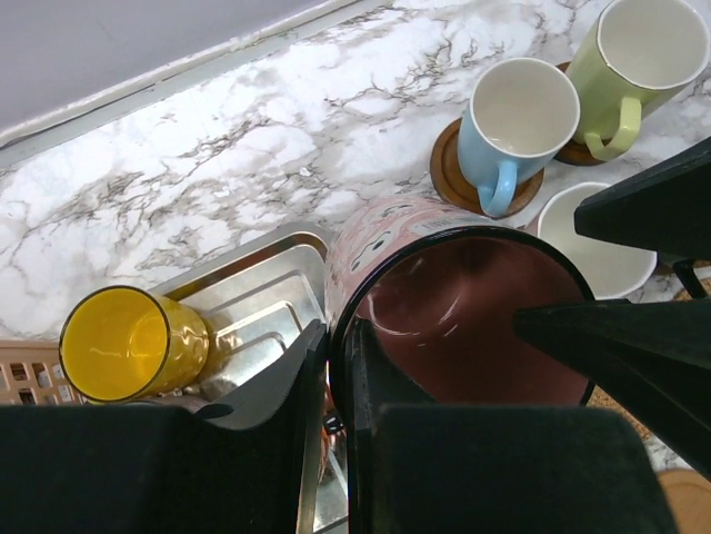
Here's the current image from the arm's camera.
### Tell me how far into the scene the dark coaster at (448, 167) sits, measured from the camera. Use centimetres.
About 42.4 centimetres.

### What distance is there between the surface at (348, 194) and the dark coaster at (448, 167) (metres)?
About 0.101 metres.

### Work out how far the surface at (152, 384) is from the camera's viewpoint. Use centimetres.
About 32.1 centimetres.

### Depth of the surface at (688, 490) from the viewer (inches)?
About 14.4 inches.

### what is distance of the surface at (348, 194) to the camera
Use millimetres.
About 434 millimetres.

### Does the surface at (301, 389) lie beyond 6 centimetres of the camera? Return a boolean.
True

